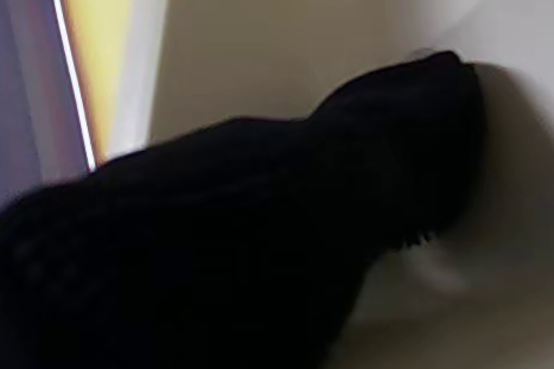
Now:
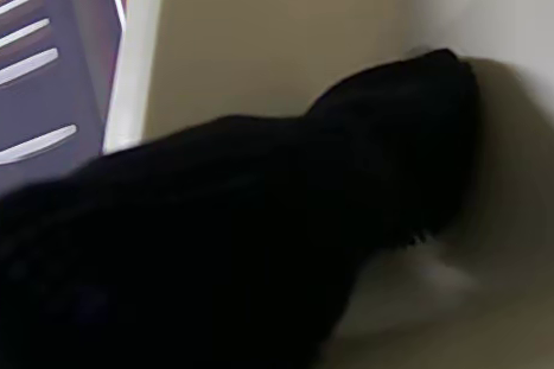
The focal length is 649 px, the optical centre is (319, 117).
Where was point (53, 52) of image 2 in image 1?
out of view
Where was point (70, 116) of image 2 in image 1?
out of view
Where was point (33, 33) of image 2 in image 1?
out of view
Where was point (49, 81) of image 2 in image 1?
out of view
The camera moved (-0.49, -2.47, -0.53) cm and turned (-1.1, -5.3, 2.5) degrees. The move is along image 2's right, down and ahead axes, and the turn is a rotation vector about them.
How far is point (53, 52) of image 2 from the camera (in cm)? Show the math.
Match in image 1: out of view, so can't triangulate
Estimated depth ≈ 47.0 cm
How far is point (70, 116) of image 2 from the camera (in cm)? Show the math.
Match in image 1: out of view, so can't triangulate
Estimated depth ≈ 45.9 cm
